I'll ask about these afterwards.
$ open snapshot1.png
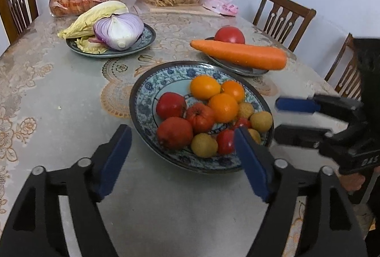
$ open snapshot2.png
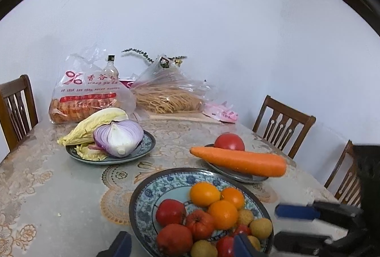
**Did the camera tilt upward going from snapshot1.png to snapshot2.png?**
Yes.

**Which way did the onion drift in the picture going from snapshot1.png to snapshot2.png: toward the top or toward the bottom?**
Toward the bottom.

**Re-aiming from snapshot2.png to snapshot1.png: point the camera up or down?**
Down.

